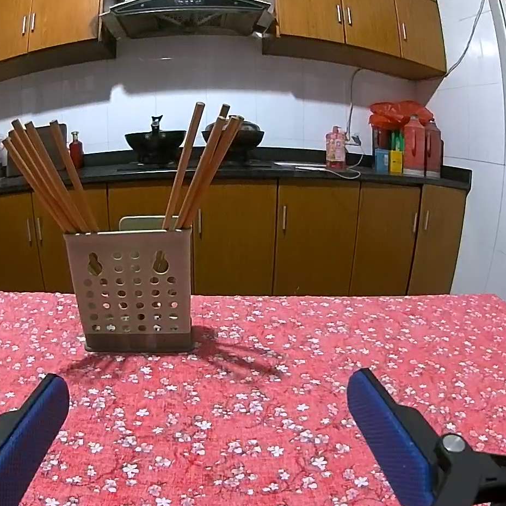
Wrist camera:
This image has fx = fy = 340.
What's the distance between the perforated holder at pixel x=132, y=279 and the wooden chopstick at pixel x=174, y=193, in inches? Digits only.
4.0
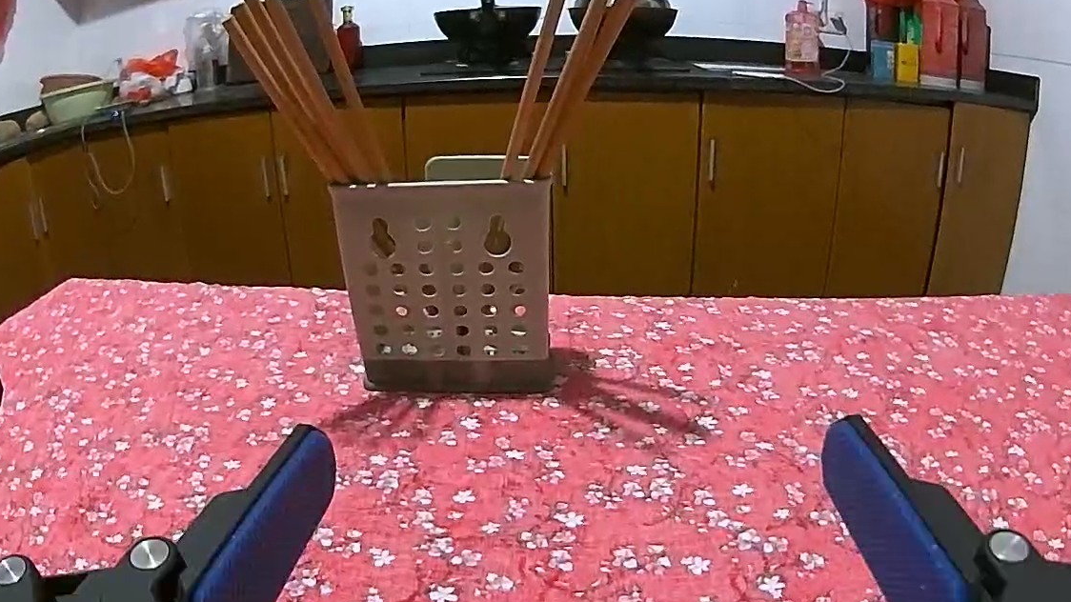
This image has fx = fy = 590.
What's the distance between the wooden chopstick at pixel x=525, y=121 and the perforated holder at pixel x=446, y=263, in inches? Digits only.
3.9
